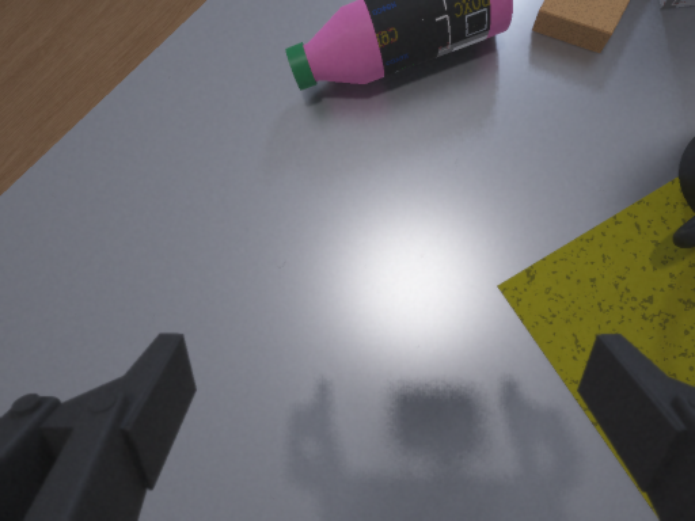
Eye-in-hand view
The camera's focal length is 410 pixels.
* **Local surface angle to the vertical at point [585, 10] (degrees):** 90°
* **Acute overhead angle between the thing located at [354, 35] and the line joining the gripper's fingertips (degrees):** 16°
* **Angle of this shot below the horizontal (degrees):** 76°
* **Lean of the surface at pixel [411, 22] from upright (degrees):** 54°
